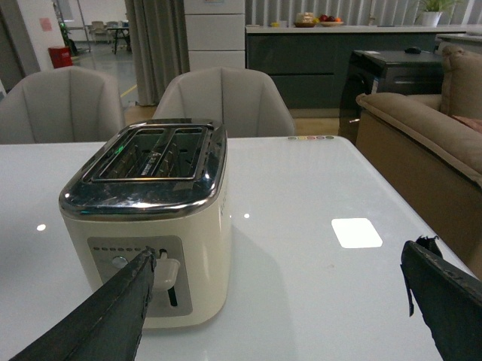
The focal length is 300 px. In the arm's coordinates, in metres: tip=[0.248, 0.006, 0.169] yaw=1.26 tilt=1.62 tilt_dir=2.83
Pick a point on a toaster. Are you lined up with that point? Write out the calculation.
Toaster: at (151, 225)
Where the gripper would land if lowered straight down: below the picture
Gap right in the picture ~ -0.087 m
Gap up in the picture ~ 0.130 m
Picture right, in the arm's axes = (cos(yaw), sin(yaw)) = (cos(1.26), sin(1.26)) = (0.306, 0.952)
Picture up, in the arm's axes = (-sin(yaw), cos(yaw)) = (-0.952, 0.306)
Move = gap right * picture right + gap up * picture up = -0.087 * (0.306, 0.952) + 0.130 * (-0.952, 0.306) = (-0.150, -0.043) m
Target = tip + move = (0.248, 0.006) + (-0.150, -0.043) = (0.098, -0.037) m
Distance to move = sqrt((-0.150)**2 + (-0.043)**2) = 0.156 m
Lined up (within 0.02 m)? 0.156 >= 0.02, so no
